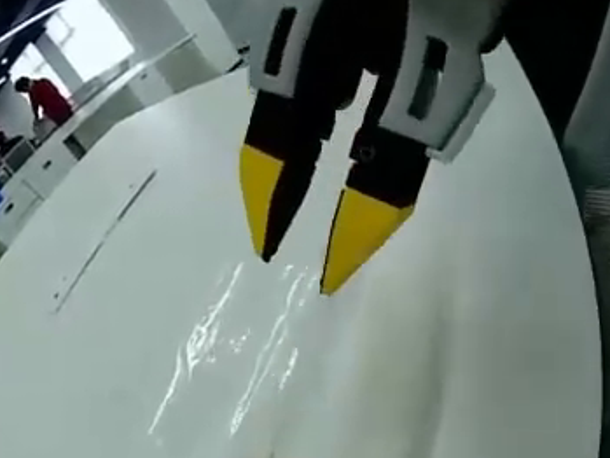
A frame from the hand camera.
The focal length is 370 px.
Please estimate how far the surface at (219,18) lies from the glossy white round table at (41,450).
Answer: 5633 millimeters.
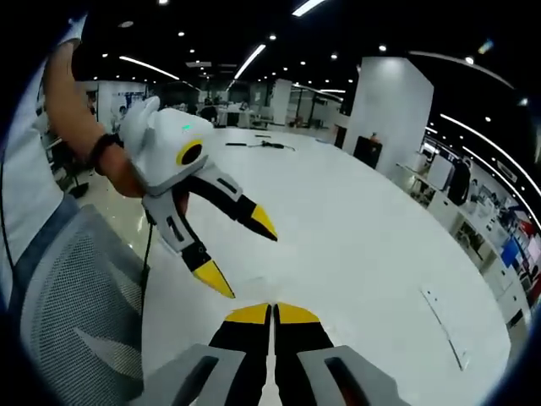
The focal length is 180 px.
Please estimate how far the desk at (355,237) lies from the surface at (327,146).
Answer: 1152 millimeters.
